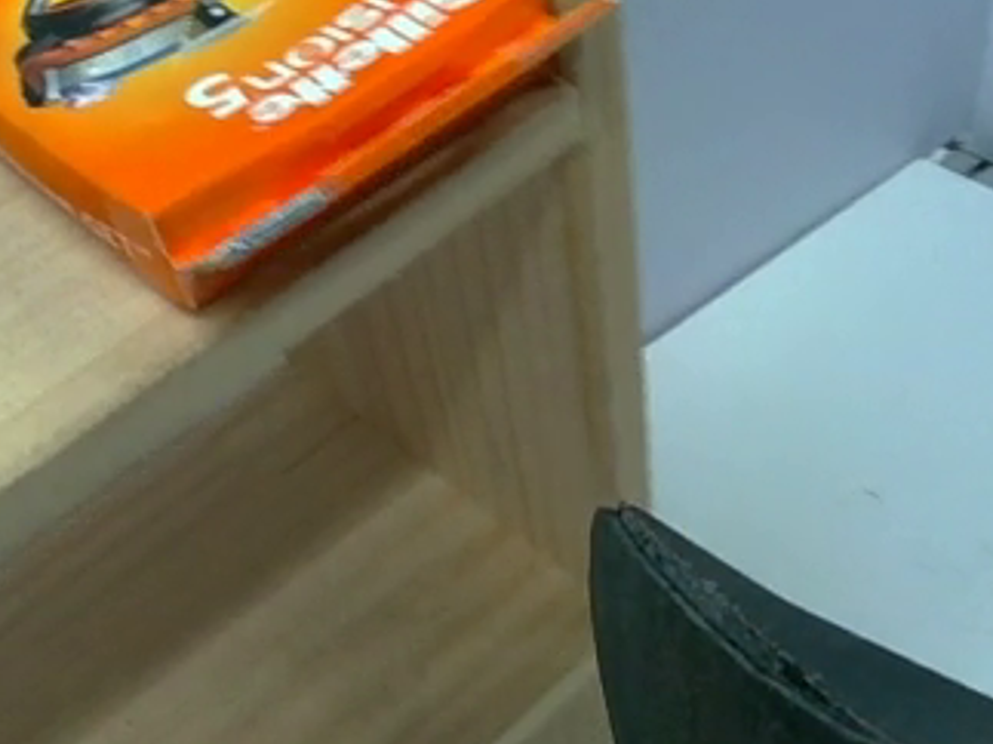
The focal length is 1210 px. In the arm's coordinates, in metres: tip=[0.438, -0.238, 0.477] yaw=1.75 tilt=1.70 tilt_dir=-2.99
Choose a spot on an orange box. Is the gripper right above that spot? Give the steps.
Orange box: pixel (198, 47)
Where the gripper would land: below the image
Error right in the image ≈ -0.027 m
Error up in the image ≈ 0.139 m
Image right, in the arm's axes = (cos(yaw), sin(yaw)) = (cos(1.75), sin(1.75)) = (-0.178, 0.984)
Image up, in the arm's axes = (-sin(yaw), cos(yaw)) = (-0.984, -0.178)
Move = error right × image right + error up × image up = -0.027 × (-0.178, 0.984) + 0.139 × (-0.984, -0.178) = (-0.132, -0.051) m
Goal = tip + move = (0.438, -0.238) + (-0.132, -0.051) = (0.306, -0.289) m
Length of the move = √((-0.132)² + (-0.051)²) = 0.142 m
Lined up (within 0.02 m)? 0.142 ≥ 0.02, so no
